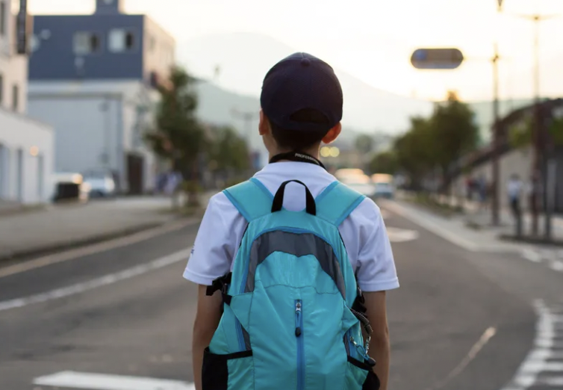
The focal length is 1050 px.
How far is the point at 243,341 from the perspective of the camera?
2.36 m

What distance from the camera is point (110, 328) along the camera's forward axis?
11.2 meters

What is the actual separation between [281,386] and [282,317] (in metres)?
0.15

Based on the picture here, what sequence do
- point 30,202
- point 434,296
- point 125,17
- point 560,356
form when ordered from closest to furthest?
point 560,356 → point 434,296 → point 30,202 → point 125,17

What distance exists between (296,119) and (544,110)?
46.6 m

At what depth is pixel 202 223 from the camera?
2.61 metres

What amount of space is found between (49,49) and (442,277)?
65714 millimetres

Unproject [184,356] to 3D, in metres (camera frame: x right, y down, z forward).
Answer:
(-0.85, 1.43, 9.32)

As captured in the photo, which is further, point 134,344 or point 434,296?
point 434,296

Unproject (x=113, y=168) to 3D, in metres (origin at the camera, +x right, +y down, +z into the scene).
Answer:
(-11.80, -1.87, 74.17)

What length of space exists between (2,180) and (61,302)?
1346 inches

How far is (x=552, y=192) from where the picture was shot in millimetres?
53300

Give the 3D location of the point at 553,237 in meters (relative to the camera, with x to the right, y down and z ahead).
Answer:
(7.82, 1.21, 30.04)

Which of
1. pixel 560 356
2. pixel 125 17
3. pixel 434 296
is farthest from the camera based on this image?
pixel 125 17

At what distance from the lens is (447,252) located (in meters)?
24.1

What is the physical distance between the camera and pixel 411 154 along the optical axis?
78.5 meters

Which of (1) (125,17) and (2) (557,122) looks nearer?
(2) (557,122)

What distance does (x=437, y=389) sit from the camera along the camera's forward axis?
7980 mm

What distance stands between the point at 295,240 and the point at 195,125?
4496 cm

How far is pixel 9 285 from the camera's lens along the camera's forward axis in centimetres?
1528

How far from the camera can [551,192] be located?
53.1 metres

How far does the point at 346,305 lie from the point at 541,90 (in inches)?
1284

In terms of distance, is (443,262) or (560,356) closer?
(560,356)
